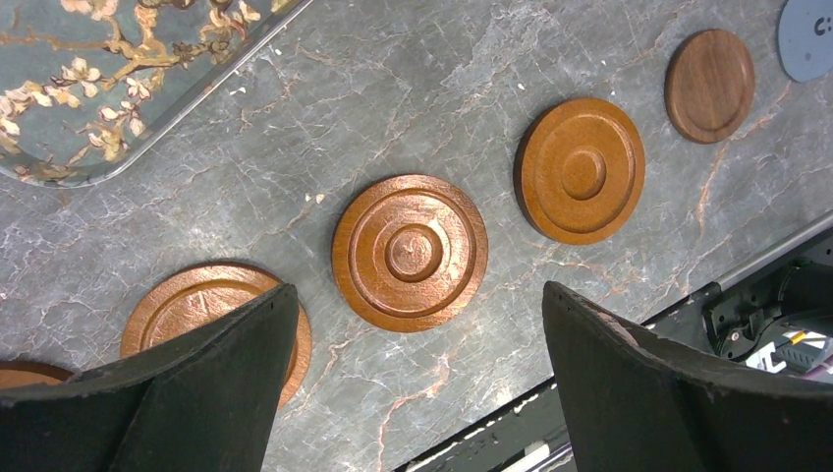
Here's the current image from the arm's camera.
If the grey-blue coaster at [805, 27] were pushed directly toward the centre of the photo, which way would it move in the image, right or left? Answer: left
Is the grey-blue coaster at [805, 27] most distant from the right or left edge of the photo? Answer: left
